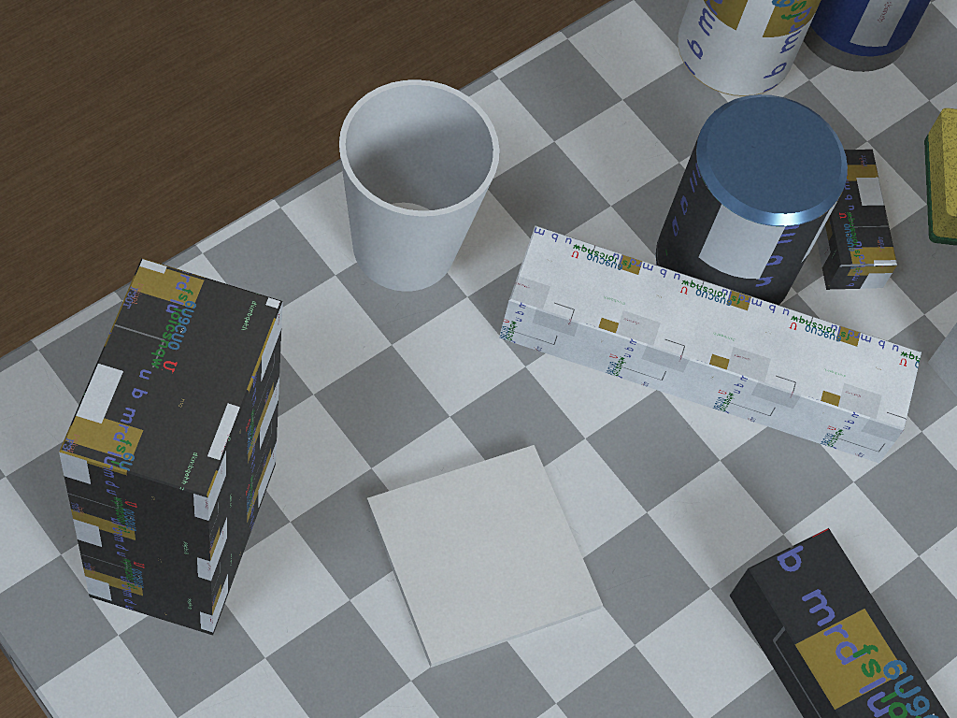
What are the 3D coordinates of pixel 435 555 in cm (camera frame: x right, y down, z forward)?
(-2.0, 9.4, 92.3)

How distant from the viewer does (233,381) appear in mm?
769

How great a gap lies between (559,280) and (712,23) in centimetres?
17.7

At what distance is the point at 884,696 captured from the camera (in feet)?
2.889

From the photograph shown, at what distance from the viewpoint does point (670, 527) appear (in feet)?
3.115

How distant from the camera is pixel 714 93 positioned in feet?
3.504

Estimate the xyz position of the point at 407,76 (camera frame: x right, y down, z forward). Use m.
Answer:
(-0.076, -0.302, 2.055)

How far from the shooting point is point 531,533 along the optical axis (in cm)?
93.4

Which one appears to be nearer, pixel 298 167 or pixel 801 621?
pixel 801 621

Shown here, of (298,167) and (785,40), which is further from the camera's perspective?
(298,167)

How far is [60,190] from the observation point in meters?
1.947

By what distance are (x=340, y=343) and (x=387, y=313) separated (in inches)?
1.17

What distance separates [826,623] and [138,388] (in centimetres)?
34.2

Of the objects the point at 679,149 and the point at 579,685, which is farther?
the point at 679,149

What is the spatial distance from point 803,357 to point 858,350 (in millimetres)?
29

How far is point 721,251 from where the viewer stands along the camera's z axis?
37.07 inches

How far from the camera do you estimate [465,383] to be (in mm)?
972

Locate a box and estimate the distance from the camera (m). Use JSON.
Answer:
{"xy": [711, 345], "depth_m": 0.949}
